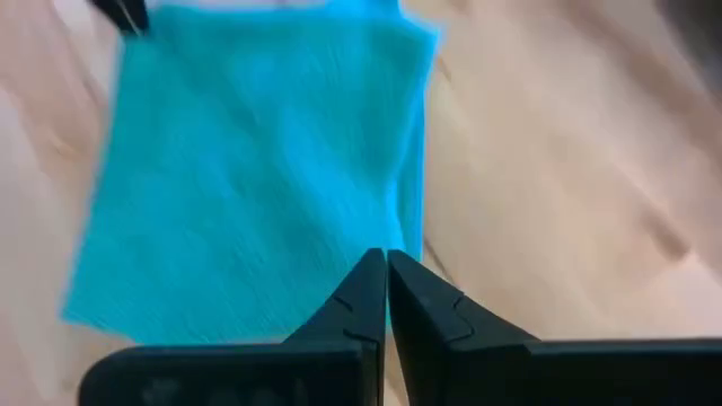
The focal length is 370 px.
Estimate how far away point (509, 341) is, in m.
0.059
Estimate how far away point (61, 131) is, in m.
0.183
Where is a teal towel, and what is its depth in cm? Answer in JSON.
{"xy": [264, 150], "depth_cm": 16.8}
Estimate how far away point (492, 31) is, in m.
0.174
